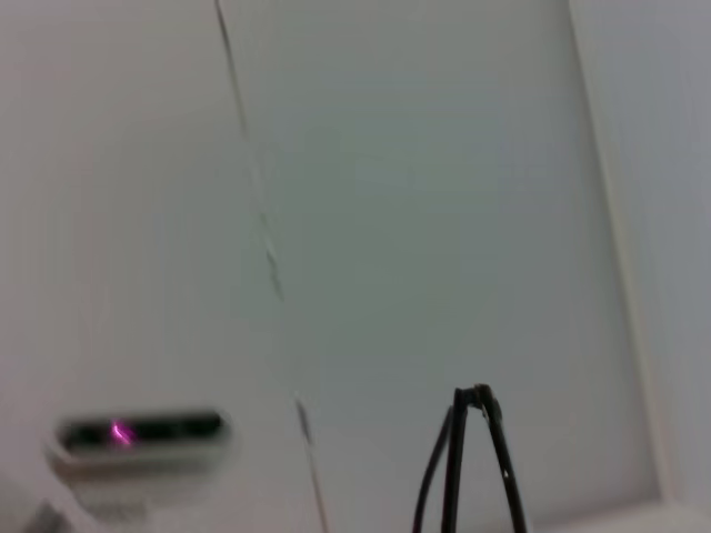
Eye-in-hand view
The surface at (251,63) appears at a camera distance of 70.5 cm.
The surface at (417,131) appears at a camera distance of 74.0 cm.
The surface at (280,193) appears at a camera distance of 71.3 cm.
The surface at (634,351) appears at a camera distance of 79.1 cm.
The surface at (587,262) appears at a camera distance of 78.2 cm.
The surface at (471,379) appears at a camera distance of 75.7 cm.
